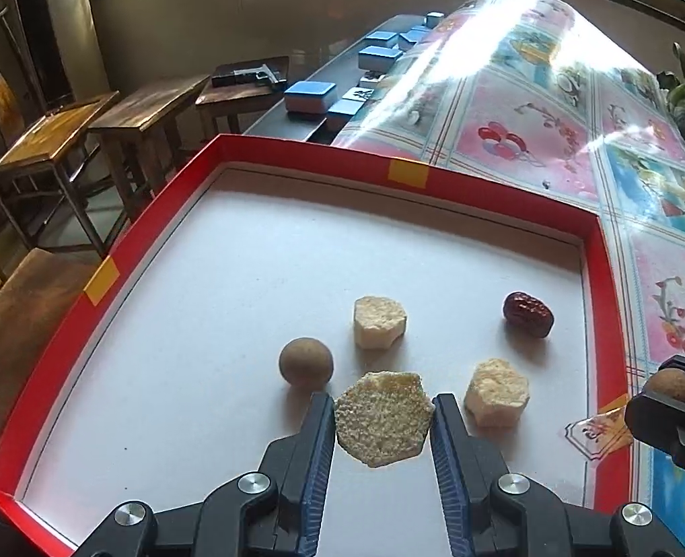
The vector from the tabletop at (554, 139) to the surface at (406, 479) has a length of 329 millimetres.
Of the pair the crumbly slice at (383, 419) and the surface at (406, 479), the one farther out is the surface at (406, 479).
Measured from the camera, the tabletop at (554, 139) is 335 millimetres away.
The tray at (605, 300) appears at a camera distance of 192 millimetres.
